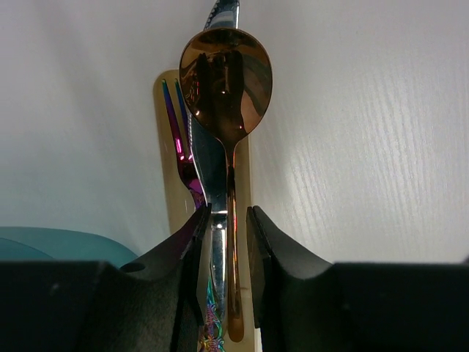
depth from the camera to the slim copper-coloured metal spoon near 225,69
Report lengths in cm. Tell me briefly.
11.0 centimetres from the camera.
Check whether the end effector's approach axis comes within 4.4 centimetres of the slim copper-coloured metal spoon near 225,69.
nope
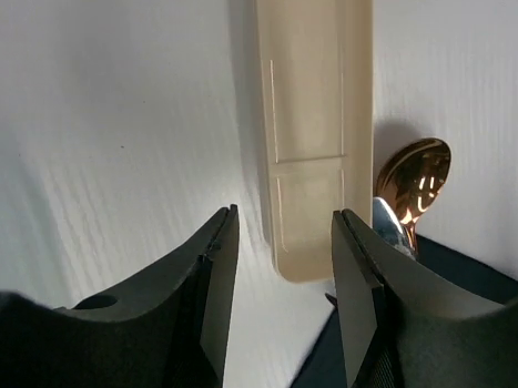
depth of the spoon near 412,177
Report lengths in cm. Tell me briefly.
21.4 centimetres from the camera.
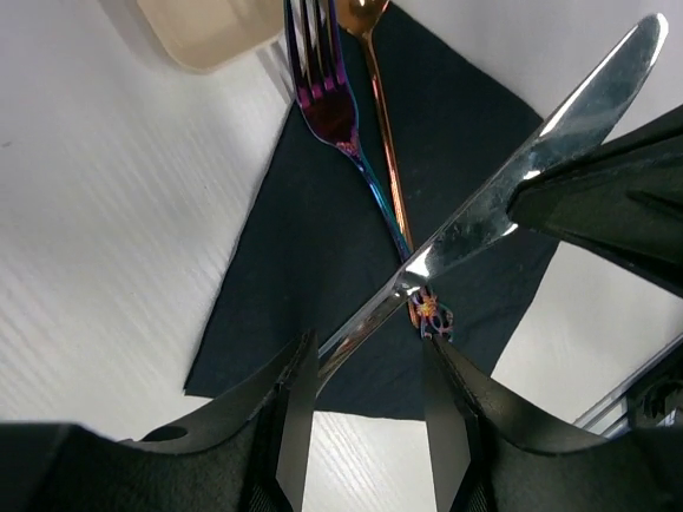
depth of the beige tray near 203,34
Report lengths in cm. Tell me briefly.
16.9 centimetres from the camera.
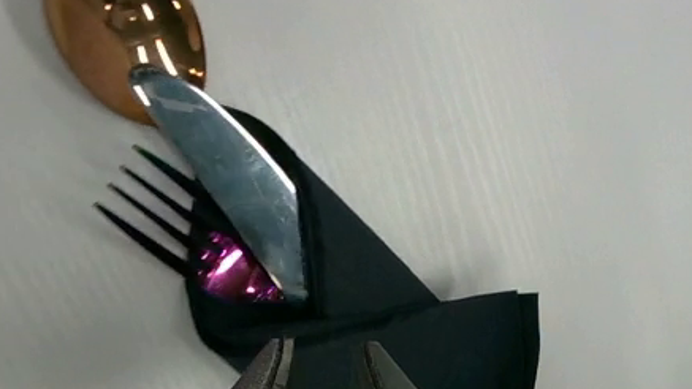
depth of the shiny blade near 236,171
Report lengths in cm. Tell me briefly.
18.8 centimetres from the camera.
